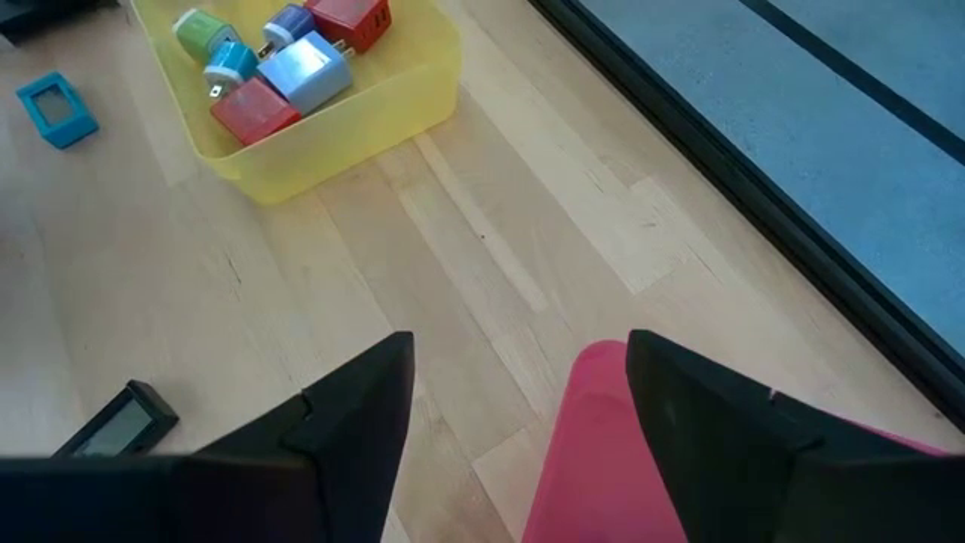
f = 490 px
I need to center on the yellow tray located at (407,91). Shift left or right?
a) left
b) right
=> a
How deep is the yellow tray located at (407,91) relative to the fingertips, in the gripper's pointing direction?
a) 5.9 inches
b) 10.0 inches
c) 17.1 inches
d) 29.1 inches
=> b
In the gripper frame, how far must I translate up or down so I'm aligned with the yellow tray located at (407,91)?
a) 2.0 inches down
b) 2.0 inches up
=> b
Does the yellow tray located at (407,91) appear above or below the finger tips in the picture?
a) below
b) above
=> b
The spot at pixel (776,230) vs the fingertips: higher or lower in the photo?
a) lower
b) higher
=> b
